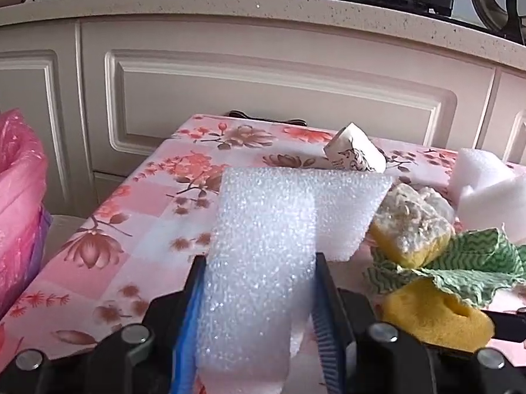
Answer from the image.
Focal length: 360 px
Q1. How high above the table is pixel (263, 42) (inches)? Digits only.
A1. 4.8

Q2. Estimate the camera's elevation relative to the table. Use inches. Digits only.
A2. 7.7

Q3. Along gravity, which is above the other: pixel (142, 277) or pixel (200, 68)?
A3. pixel (200, 68)

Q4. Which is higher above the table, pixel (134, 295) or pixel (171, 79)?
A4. pixel (171, 79)

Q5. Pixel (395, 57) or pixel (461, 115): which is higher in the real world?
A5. pixel (395, 57)

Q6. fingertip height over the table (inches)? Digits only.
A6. 4.1

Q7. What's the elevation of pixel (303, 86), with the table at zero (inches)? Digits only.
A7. 2.2

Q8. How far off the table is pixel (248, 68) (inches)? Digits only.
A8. 3.0

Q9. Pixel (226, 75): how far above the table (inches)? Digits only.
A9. 2.4

